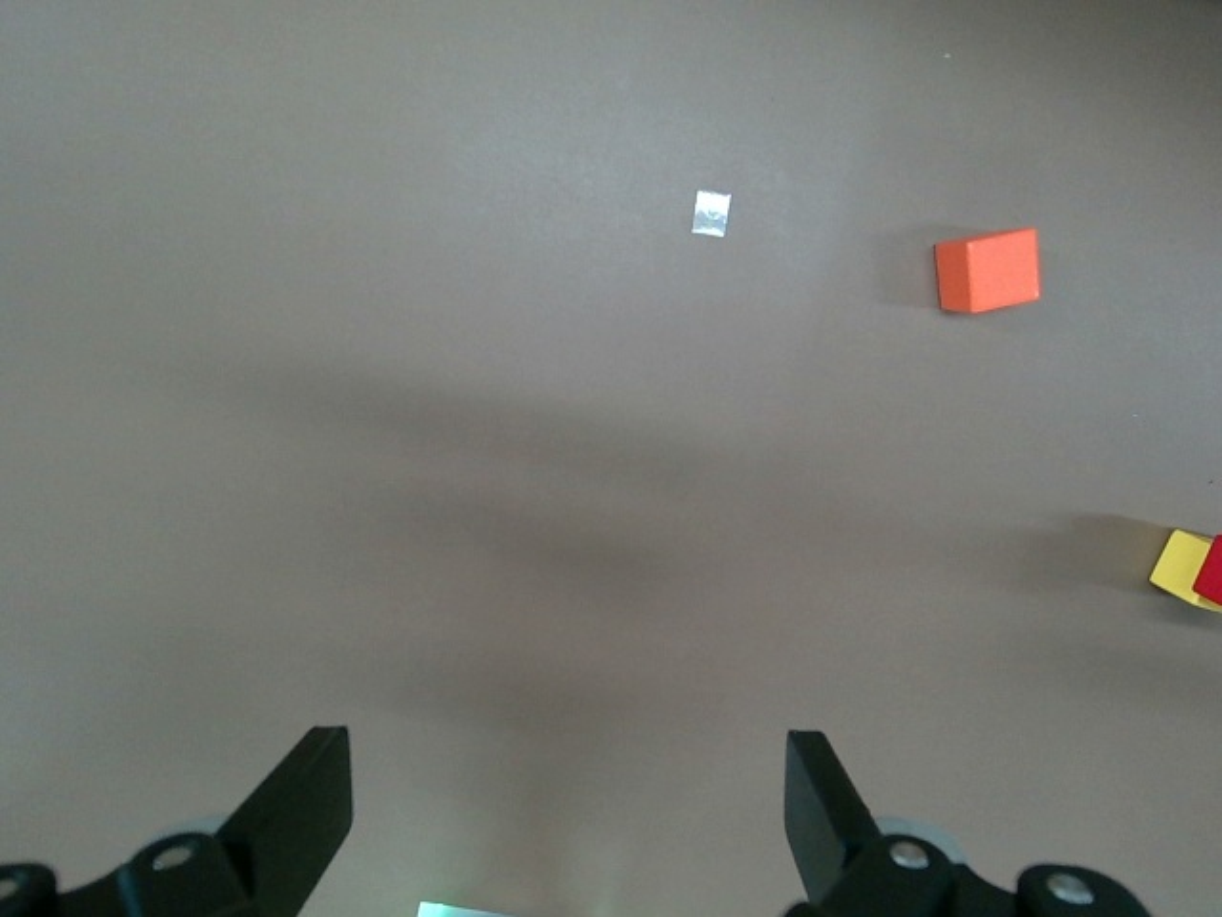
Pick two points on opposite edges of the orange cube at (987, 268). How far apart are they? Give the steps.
Actual size ~ 5.1 cm
Edge pixels: (983, 236), (993, 309)
Size in pixels = sqrt((993 - 983)**2 + (309 - 236)**2) = 74 px
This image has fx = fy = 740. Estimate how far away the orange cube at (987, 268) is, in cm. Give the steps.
Distance from the camera = focal length * actual size / size in pixels = 740 * 5.1 / 74 = 51.0 cm
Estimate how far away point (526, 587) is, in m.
0.598
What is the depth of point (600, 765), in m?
0.643
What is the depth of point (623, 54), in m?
0.502
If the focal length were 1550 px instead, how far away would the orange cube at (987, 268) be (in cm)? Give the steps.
Distance from the camera = focal length * actual size / size in pixels = 1550 * 5.1 / 74 = 106.8 cm
